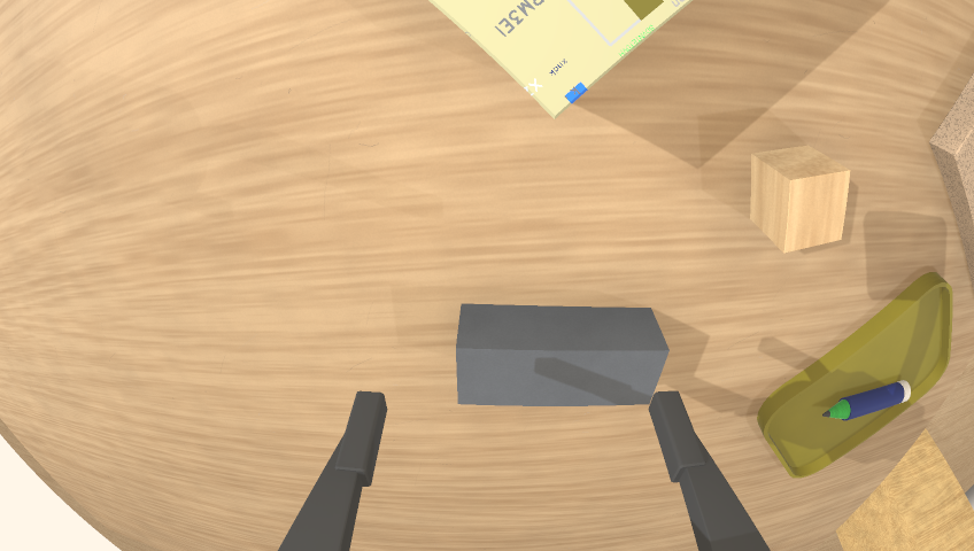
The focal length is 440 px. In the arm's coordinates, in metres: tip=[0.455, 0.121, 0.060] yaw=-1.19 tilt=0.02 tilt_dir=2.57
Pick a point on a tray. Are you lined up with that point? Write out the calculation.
Tray: at (871, 370)
Spot straight below the gripper: (514, 267)
Gap right in the image ≈ 0.255 m
Gap up in the image ≈ -0.075 m
Image right, in the arm's axes = (cos(yaw), sin(yaw)) = (cos(-1.19), sin(-1.19)) = (0.372, -0.928)
Image up, in the arm's axes = (-sin(yaw), cos(yaw)) = (0.928, 0.372)
Move = gap right * image right + gap up * image up = 0.255 * (0.372, -0.928) + (-0.075) * (0.928, 0.372) = (0.025, -0.265) m
New position = tip + move = (0.455, 0.121) + (0.025, -0.265) = (0.480, -0.144) m
Distance to move = sqrt(0.025^2 + (-0.265)^2) = 0.266 m
Lined up (within 0.02 m)? 0.266 >= 0.02, so no
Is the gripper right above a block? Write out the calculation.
Block: at (557, 355)
Spot straight below the gripper: (514, 267)
Gap right in the image ≈ 0.018 m
Gap up in the image ≈ -0.022 m
Image right, in the arm's axes = (cos(yaw), sin(yaw)) = (cos(-1.19), sin(-1.19)) = (0.372, -0.928)
Image up, in the arm's axes = (-sin(yaw), cos(yaw)) = (0.928, 0.372)
Move = gap right * image right + gap up * image up = 0.018 * (0.372, -0.928) + (-0.022) * (0.928, 0.372) = (-0.014, -0.025) m
New position = tip + move = (0.455, 0.121) + (-0.014, -0.025) = (0.441, 0.096) m
Distance to move = sqrt((-0.014)^2 + (-0.025)^2) = 0.029 m
Lined up (within 0.02 m)? 0.029 >= 0.02, so no
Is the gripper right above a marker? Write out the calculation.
Marker: at (870, 401)
Spot straight below the gripper: (514, 267)
Gap right in the image ≈ 0.259 m
Gap up in the image ≈ -0.094 m
Image right, in the arm's axes = (cos(yaw), sin(yaw)) = (cos(-1.19), sin(-1.19)) = (0.372, -0.928)
Image up, in the arm's axes = (-sin(yaw), cos(yaw)) = (0.928, 0.372)
Move = gap right * image right + gap up * image up = 0.259 * (0.372, -0.928) + (-0.094) * (0.928, 0.372) = (0.009, -0.275) m
New position = tip + move = (0.455, 0.121) + (0.009, -0.275) = (0.464, -0.154) m
Distance to move = sqrt(0.009^2 + (-0.275)^2) = 0.275 m
Lined up (within 0.02 m)? 0.275 >= 0.02, so no
